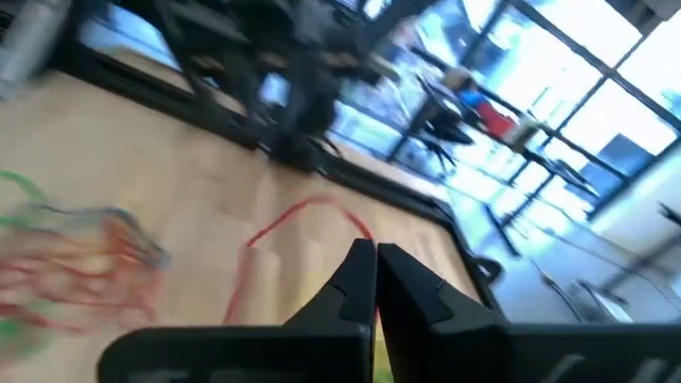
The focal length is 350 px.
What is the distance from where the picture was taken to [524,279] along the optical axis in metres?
2.78

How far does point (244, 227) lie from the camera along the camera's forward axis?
44.5cm

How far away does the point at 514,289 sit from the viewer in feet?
8.42

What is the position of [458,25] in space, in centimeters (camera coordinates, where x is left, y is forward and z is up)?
(-106.6, 331.2, 161.4)

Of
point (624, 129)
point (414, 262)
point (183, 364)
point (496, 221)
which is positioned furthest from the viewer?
point (624, 129)

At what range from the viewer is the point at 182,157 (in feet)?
1.59

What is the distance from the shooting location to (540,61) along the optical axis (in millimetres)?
3476

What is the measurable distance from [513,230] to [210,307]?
3.62 metres

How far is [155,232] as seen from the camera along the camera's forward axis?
370mm

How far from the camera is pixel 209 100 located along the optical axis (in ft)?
1.80

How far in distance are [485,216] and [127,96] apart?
341.1 centimetres

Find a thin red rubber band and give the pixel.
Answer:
[350, 214]

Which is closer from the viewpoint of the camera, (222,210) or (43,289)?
(43,289)

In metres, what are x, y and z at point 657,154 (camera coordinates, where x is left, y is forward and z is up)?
(-3.560, 3.928, 0.428)

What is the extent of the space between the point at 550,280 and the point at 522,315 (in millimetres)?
857

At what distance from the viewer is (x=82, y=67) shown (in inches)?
19.92

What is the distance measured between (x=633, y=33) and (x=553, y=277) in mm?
2540

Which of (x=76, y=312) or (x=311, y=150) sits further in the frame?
(x=311, y=150)
